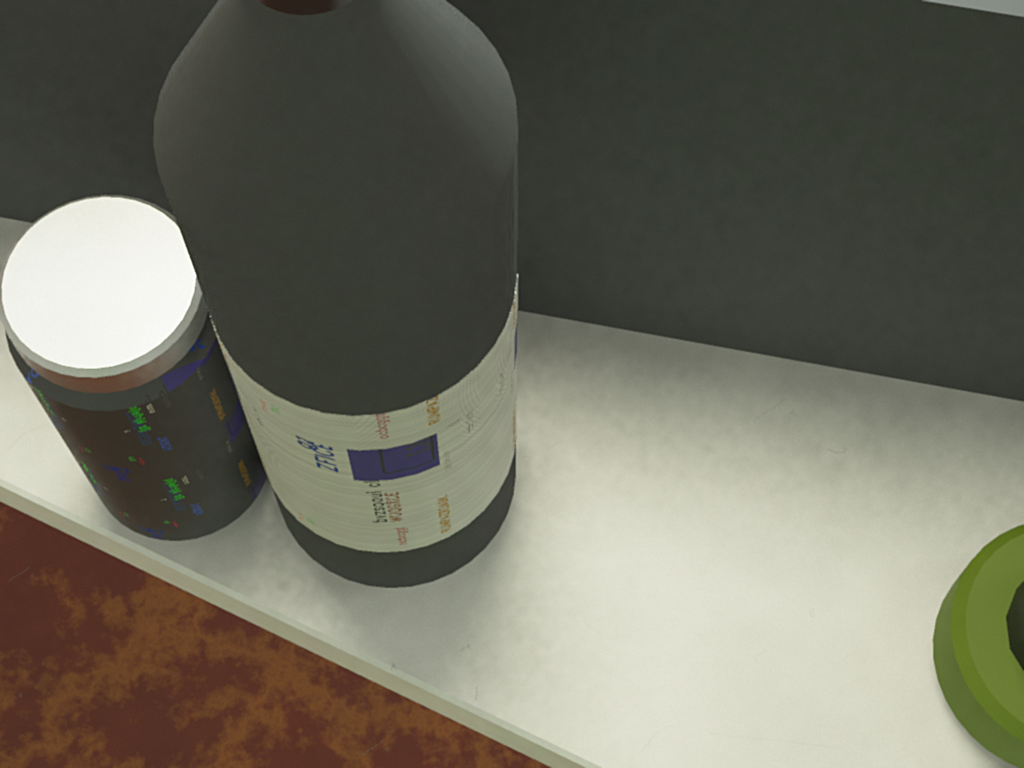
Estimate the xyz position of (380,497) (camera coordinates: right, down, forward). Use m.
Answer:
(-0.040, 0.035, 0.523)

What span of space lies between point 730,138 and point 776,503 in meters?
0.159

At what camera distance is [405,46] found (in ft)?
1.214

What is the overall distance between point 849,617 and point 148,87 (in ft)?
0.988

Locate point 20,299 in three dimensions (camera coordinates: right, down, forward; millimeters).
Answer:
(-142, -24, 494)

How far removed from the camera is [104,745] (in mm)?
1351

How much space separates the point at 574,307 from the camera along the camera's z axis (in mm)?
640

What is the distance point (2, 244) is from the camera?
2.178ft

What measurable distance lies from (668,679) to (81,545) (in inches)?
36.38

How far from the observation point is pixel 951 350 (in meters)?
0.611

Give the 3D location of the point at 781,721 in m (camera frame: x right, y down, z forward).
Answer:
(0.093, 0.116, 0.587)

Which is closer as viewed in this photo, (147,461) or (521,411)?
(147,461)

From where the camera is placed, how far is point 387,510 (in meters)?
0.534

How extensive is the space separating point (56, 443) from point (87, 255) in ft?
0.489

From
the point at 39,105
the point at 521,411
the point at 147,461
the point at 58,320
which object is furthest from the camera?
the point at 521,411

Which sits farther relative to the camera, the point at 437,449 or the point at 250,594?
the point at 250,594

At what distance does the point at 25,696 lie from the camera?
1.367 metres

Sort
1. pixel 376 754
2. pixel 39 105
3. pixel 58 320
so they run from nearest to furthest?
1. pixel 58 320
2. pixel 39 105
3. pixel 376 754

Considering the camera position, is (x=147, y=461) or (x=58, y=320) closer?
(x=58, y=320)

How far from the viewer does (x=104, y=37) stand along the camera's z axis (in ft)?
1.761

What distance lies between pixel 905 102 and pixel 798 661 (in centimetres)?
20.9

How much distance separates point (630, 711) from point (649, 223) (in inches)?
6.59

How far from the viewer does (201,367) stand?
510mm
